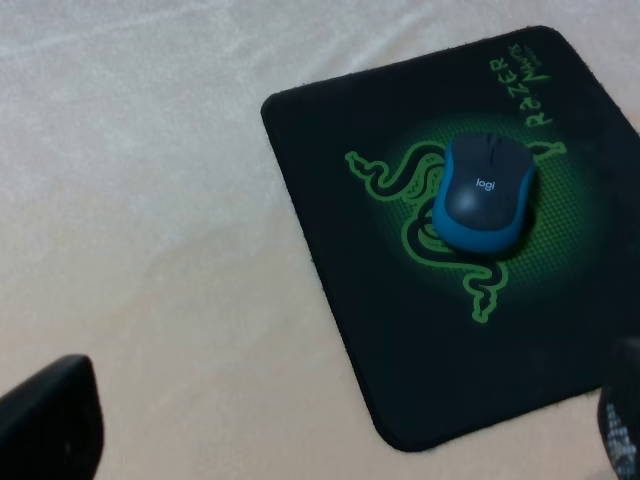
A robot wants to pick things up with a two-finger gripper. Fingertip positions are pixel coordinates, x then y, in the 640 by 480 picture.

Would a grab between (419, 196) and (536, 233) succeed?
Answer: Yes

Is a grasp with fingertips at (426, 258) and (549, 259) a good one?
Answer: No

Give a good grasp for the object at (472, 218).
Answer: [[421, 187], [540, 212]]

